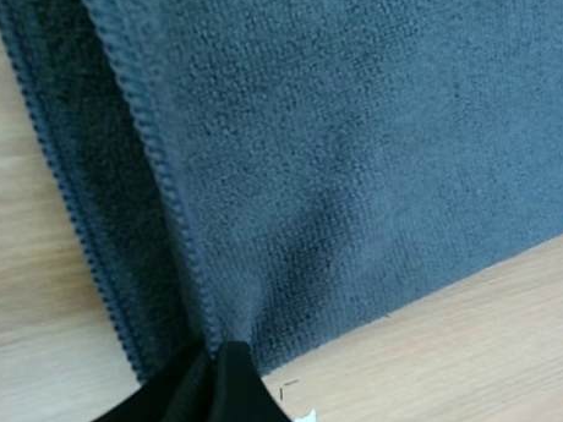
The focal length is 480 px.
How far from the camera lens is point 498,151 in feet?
0.558

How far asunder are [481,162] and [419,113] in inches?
1.32

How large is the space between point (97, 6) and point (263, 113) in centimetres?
4.8

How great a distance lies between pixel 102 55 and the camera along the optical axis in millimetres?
114

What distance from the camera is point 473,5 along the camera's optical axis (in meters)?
0.154

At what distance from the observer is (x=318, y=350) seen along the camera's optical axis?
0.160 meters

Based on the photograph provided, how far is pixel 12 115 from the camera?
0.111 meters

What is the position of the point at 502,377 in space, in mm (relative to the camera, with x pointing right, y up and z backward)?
(95, -72, -202)

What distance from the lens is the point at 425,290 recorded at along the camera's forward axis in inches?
6.71

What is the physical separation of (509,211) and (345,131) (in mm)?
79

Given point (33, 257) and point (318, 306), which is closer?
point (33, 257)

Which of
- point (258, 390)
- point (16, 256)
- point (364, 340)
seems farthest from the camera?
point (364, 340)

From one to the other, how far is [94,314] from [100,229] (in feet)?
0.083

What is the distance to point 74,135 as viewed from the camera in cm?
11.3

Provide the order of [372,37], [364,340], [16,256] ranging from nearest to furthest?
[16,256]
[372,37]
[364,340]

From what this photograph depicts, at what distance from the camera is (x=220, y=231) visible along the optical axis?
130 mm

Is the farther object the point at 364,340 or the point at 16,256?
the point at 364,340

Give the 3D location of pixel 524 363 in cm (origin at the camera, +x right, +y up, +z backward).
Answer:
(10.7, -6.8, -20.7)

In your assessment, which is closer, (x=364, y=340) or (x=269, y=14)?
(x=269, y=14)

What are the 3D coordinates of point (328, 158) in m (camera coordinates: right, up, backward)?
(0.014, 0.015, -0.141)

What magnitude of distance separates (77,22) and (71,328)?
0.077 m

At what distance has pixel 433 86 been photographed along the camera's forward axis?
6.05 inches

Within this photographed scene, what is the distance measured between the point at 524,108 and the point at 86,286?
0.515ft
